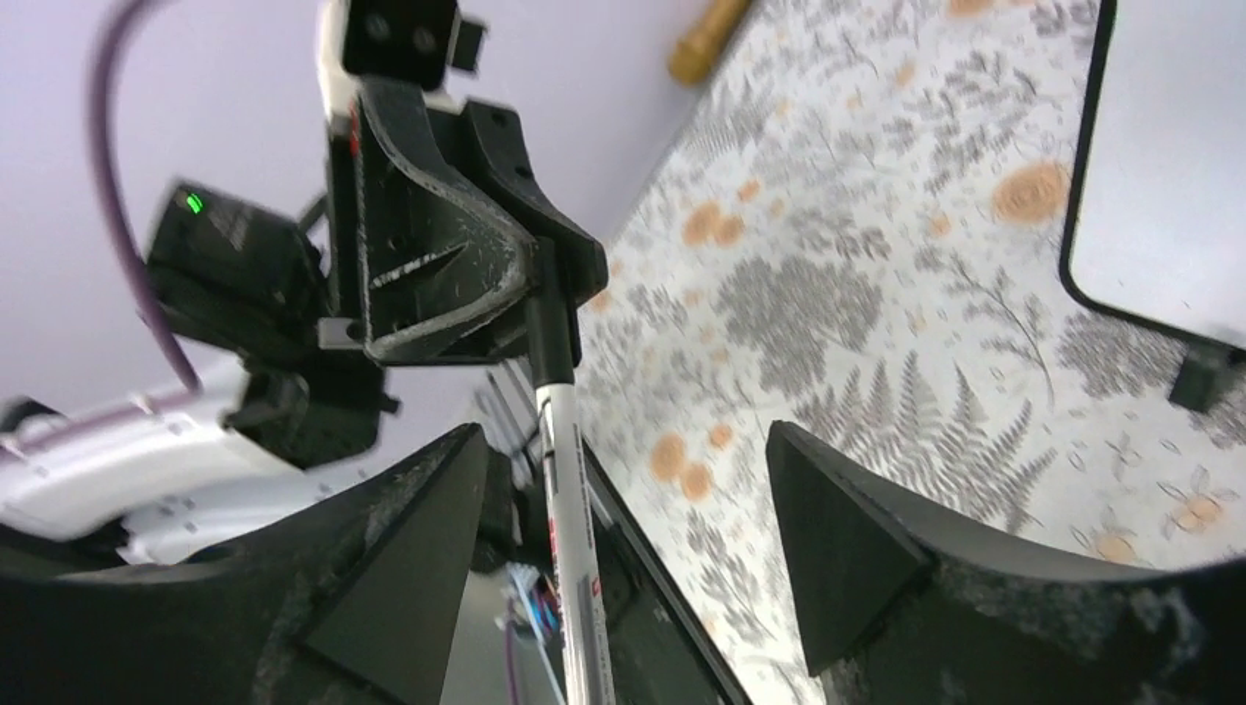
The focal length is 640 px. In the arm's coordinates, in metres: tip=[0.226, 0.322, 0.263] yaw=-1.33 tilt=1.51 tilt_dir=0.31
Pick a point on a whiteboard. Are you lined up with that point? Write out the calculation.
Whiteboard: at (1152, 263)
Going straight down, the gripper lands at: (1045, 606)
Gap right in the picture ≈ 0.099 m
Gap up in the picture ≈ 0.115 m
Picture right, in the arm's axes = (cos(yaw), sin(yaw)) = (cos(-1.33), sin(-1.33)) = (0.238, -0.971)
Picture up, in the arm's axes = (-sin(yaw), cos(yaw)) = (0.971, 0.238)
Move = gap right × picture right + gap up × picture up = 0.099 × (0.238, -0.971) + 0.115 × (0.971, 0.238) = (0.135, -0.069) m
Target = tip + move = (0.226, 0.322) + (0.135, -0.069) = (0.361, 0.253) m
Distance to move = √(0.135² + (-0.069)²) = 0.152 m
Lined up (within 0.02 m)? 0.152 ≥ 0.02, so no
